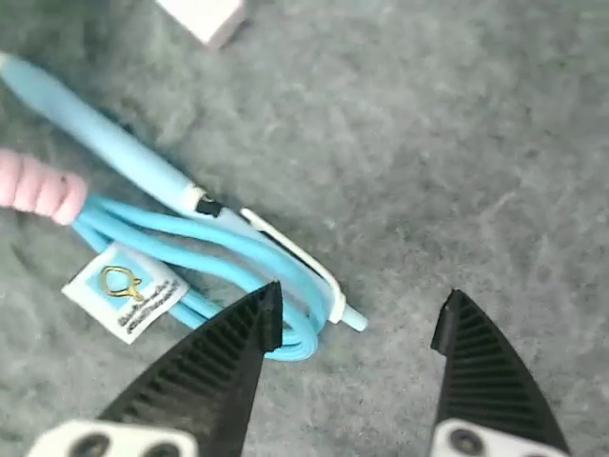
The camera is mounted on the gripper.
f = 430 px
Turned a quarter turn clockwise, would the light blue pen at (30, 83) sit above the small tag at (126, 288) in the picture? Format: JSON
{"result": "yes"}

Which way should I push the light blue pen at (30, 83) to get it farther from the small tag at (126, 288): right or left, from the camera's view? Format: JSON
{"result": "left"}

